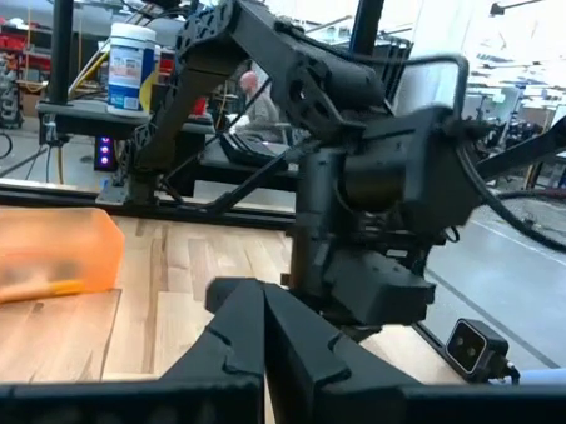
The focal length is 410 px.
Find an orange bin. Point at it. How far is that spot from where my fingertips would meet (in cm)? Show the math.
Where the fingertips would meet: at (266, 300), depth ≈ 11.0 cm
Orange bin: at (20, 254), depth ≈ 42.0 cm
Forward = object depth - fingertip depth = 42.0 - 11.0 = 31.0 cm
Right of the fingertips ≈ -22.7 cm
Down from the fingertips ≈ 0.7 cm
Distance = sqrt(forward^2 + right^2 + down^2) = sqrt(31.0^2 + (-22.7)^2 + 0.7^2) = 38.4 cm
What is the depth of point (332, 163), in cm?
29.4
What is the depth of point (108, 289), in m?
0.476
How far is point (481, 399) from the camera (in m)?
0.037
